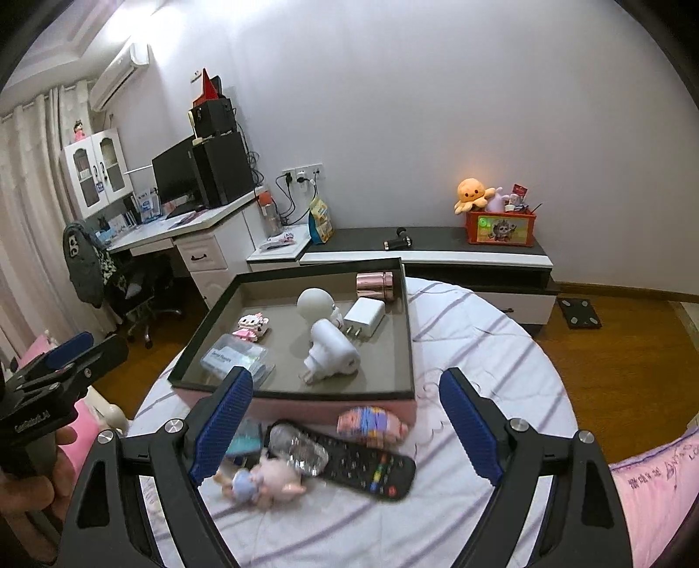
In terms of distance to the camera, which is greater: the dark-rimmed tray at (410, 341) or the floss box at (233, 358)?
The floss box.
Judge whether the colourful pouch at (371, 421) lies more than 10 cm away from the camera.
Yep.
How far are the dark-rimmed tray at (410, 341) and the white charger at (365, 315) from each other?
9.4 cm.
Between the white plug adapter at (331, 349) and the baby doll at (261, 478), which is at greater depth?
The white plug adapter.
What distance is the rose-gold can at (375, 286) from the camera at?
37.1 cm.
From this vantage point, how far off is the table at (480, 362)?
27.4 cm.
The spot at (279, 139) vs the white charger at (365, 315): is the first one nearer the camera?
Nope.
